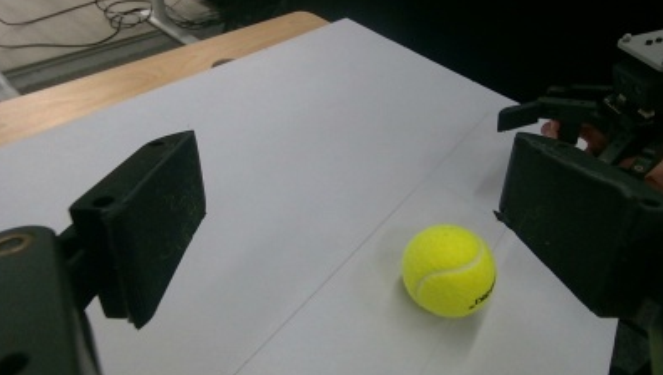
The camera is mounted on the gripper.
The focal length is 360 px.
The range from the camera to the surface at (402,293) is 29 centimetres.
Measured from the camera, the surface at (287,248) sits behind the surface at (221,339) by 6 centimetres.
The depth of the surface at (201,303) is 26 centimetres.
The camera is separated from the surface at (328,17) by 149 centimetres.
